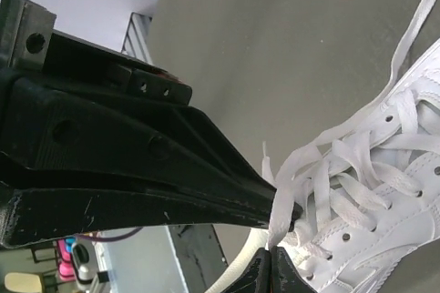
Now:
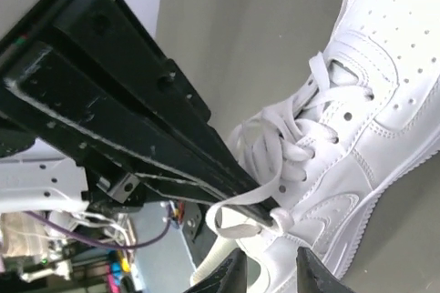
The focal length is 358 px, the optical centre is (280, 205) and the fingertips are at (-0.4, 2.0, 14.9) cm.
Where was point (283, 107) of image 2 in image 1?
[356, 143]
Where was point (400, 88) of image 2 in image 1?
out of view
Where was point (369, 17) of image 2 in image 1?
out of view
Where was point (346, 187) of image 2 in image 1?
[411, 240]
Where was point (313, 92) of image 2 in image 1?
[394, 132]
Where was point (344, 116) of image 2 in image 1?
[435, 169]
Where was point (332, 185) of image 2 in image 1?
[400, 237]
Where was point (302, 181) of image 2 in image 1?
[371, 231]
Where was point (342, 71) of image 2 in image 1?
[434, 116]
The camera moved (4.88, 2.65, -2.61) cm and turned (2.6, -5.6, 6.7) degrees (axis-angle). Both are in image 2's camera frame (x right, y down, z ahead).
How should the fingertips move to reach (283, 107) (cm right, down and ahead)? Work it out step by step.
Match in image 1: (356, 143)
Lens distortion: small
Without the rotation = (356, 143) rotated by (-2.6, 5.6, -6.7) degrees = (386, 148)
Shift in x = 386 - 283 = 103 px
Pixels from centre = 386 - 280 = 106 px
Depth = (focal length * move right - pixels from centre * move ahead) / shift = (358 * 4.88 - 106 * (-2.61)) / 103 = (1747.04 - (-276.66)) / 103 = 2023.7 / 103 = 19.6 cm
Right of the camera = (x - centre x) * depth / focal length = (283 - 280) * 19.6 / 358 = 0.2 cm
Down from the camera = (y - centre y) * depth / focal length = (107 - 205) * 19.6 / 358 = -5.4 cm
From the fingertips = (right, down, depth) - fingertips = (0.2, -5.4, 19.6) - (-0.4, 2.0, 14.9) = (0.6, -7.4, 4.7) cm
Between the fingers? no
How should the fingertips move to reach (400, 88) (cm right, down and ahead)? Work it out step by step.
Match in image 1: out of view, so can't triangulate
Estimated depth: about 16.3 cm
Right of the camera = (x - centre x) * depth / focal length = (400 - 280) * 16.3 / 358 = 5.5 cm
Down from the camera = (y - centre y) * depth / focal length = (88 - 205) * 16.3 / 358 = -5.3 cm
From the fingertips = (right, down, depth) - fingertips = (5.5, -5.3, 16.3) - (-0.4, 2.0, 14.9) = (5.9, -7.3, 1.4) cm
Between the fingers? no
